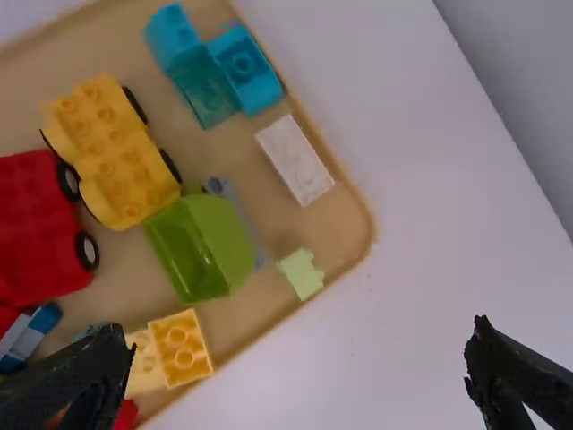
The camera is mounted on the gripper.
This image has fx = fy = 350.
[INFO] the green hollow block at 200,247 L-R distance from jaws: 57 mm to the left
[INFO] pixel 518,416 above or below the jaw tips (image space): below
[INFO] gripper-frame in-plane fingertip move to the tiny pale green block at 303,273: 6 mm to the right / 72 mm down
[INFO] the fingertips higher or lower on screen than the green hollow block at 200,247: lower
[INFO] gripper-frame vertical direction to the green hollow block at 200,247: down
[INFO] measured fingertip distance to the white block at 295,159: 191 mm
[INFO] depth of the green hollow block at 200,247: 214 mm
